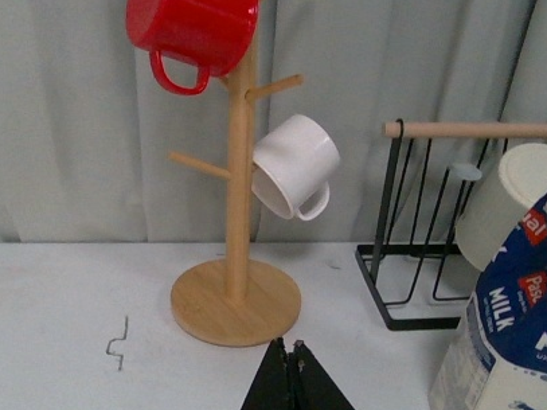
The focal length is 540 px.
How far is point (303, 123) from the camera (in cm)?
46.6
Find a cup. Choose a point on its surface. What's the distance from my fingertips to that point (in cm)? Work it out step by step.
Where the fingertips would meet: pixel (275, 344), depth ≈ 10.2 cm
Cup: pixel (191, 8), depth ≈ 34.0 cm
Forward = object depth − fingertip depth = 34.0 − 10.2 = 23.8 cm
Right of the fingertips ≈ -3.2 cm
Down from the fingertips ≈ -16.3 cm
Straight-line distance = √(forward² + right² + down²) = √(23.8² + (-3.2)² + (-16.3)²) = 29.0 cm
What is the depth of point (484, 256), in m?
0.47
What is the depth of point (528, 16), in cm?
49.8
